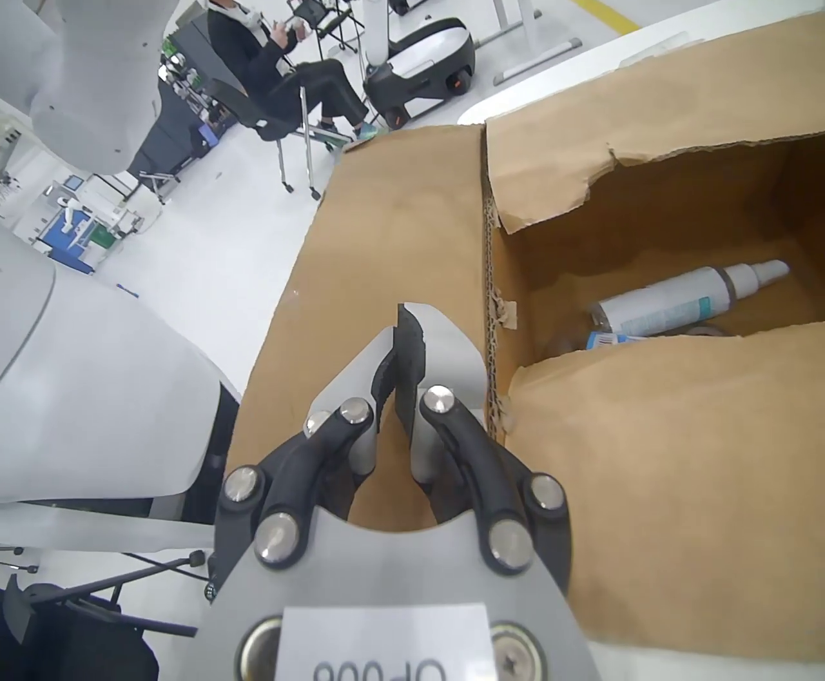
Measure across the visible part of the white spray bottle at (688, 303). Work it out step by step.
Real size ≈ 3.9 cm
Edges: (679, 274), (695, 323)
Apparent size = √((695 − 679)² + (323 − 274)²) = 52 px
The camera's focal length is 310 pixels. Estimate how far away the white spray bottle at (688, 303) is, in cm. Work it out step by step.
Depth = focal length × real size ÷ apparent size = 310 × 3.9 ÷ 52 = 23.2 cm
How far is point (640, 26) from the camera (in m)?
1.354
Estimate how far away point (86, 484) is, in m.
0.229
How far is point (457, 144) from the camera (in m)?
0.227
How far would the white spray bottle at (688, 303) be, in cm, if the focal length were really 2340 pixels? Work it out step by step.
Depth = focal length × real size ÷ apparent size = 2340 × 3.9 ÷ 52 = 175.5 cm
